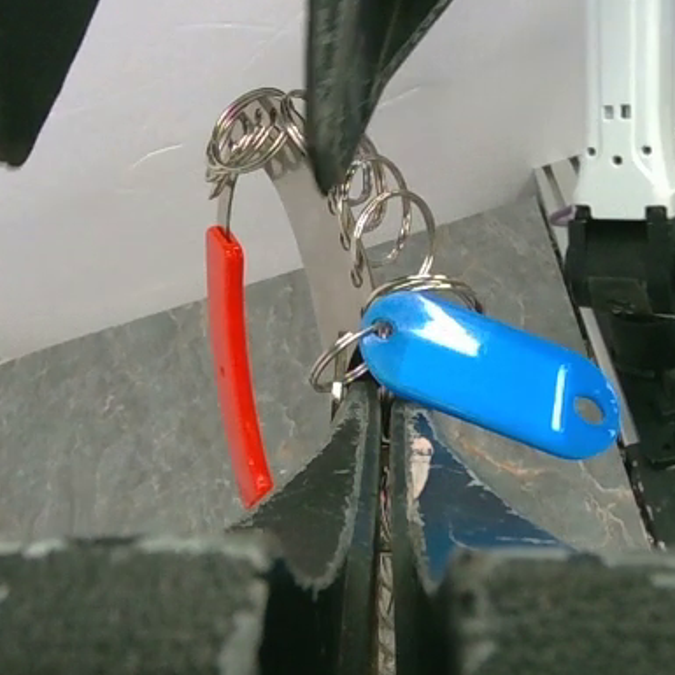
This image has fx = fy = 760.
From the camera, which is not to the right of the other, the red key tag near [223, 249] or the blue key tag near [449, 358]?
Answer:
the red key tag
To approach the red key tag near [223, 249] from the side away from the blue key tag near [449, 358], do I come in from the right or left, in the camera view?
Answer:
left
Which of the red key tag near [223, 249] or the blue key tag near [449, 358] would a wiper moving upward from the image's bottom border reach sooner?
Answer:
the blue key tag
